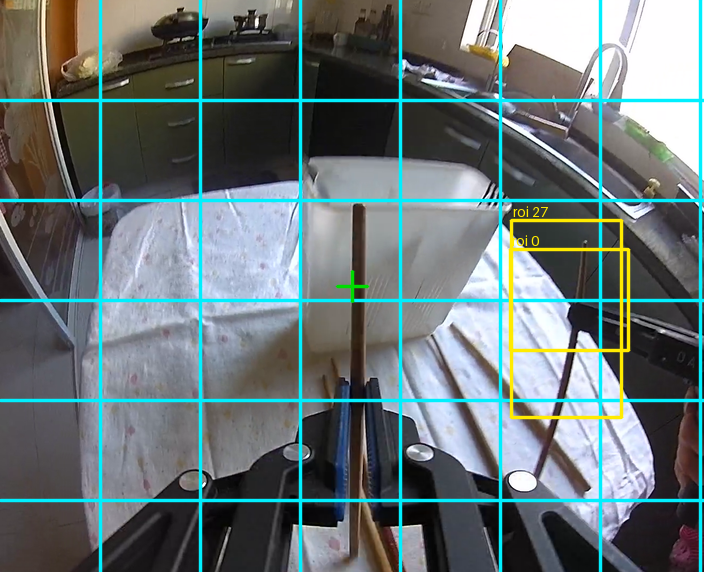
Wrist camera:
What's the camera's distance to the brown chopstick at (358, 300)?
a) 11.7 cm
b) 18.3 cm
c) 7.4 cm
a
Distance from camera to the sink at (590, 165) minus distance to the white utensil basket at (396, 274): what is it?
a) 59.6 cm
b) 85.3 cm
a
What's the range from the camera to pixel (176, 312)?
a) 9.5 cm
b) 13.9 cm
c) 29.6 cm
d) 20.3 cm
c
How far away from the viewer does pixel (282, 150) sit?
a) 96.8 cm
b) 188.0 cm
b
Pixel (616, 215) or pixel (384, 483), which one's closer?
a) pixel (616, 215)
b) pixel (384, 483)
b
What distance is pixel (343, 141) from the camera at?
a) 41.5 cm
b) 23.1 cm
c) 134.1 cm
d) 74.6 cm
c
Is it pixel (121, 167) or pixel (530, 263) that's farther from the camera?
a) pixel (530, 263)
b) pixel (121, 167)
b
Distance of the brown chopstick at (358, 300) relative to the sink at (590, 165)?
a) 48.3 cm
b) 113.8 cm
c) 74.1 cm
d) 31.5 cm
b
